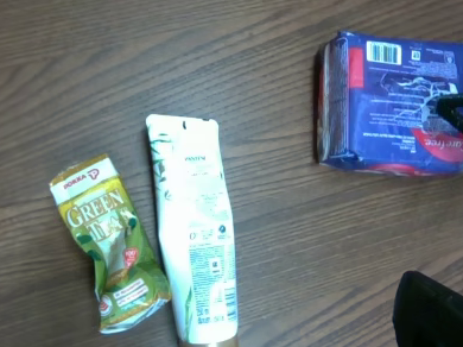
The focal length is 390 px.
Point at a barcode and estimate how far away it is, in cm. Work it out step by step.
Location: (382, 52)
Opposite edges: (367, 51), (400, 55)
Apparent size = √((400 - 367)² + (55 - 51)²) = 33 px
Real size ≈ 3.1 cm
Depth = focal length × real size / apparent size = 390 × 3.1 / 33 = 36.6 cm
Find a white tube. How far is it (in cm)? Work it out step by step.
Location: (195, 221)
Opposite edges: (161, 244), (233, 236)
Apparent size = √((233 - 161)² + (244 - 236)²) = 72 px
Real size ≈ 5.9 cm
Depth = focal length × real size / apparent size = 390 × 5.9 / 72 = 32.0 cm
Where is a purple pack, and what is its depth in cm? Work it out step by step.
Location: (385, 134)
Opposite edges: (396, 172), (405, 39)
Apparent size = √((405 - 396)² + (172 - 39)²) = 133 px
Real size ≈ 12.0 cm
Depth = focal length × real size / apparent size = 390 × 12.0 / 133 = 35.2 cm
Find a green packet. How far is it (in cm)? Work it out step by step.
Location: (97, 213)
Opposite edges: (83, 163), (139, 321)
Apparent size = √((139 - 83)² + (321 - 163)²) = 168 px
Real size ≈ 12.7 cm
Depth = focal length × real size / apparent size = 390 × 12.7 / 168 = 29.5 cm
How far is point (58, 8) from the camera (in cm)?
36.5
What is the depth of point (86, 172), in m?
0.303
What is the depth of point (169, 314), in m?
0.338
